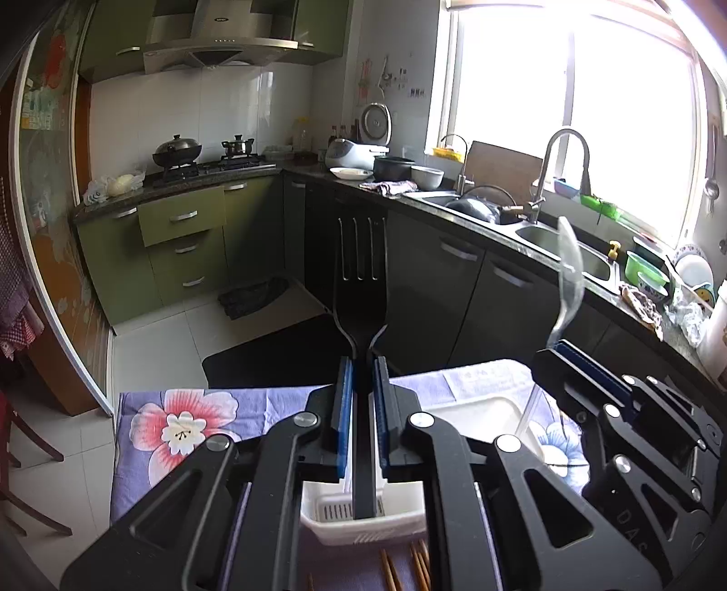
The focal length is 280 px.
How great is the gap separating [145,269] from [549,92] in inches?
89.58

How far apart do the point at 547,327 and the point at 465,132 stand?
1.194 metres

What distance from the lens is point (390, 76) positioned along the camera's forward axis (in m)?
1.309

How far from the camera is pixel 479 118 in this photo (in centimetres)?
117.9

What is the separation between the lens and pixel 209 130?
1.484 meters

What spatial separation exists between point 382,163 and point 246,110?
1.254 m

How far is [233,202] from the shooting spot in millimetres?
1389

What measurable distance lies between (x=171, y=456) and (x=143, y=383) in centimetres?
120.7

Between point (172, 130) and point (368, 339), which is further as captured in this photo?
point (172, 130)

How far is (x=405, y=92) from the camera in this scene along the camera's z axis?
1293 millimetres

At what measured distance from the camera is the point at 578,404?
85 millimetres

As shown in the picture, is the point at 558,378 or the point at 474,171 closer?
the point at 558,378

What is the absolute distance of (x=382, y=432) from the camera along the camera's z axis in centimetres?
7.8

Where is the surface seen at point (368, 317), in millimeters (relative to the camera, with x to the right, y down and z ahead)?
(4, 9, 132)

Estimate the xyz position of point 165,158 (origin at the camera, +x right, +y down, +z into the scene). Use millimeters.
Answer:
(-1116, -792, 1159)

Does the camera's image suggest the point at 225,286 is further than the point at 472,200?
Yes

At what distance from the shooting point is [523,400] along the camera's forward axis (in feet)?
1.124

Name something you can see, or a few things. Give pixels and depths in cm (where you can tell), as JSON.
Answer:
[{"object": "purple flowered cloth", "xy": [181, 422], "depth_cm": 27.2}, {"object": "white caddy", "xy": [363, 522]}, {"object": "black fork", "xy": [362, 291], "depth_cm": 13.5}]
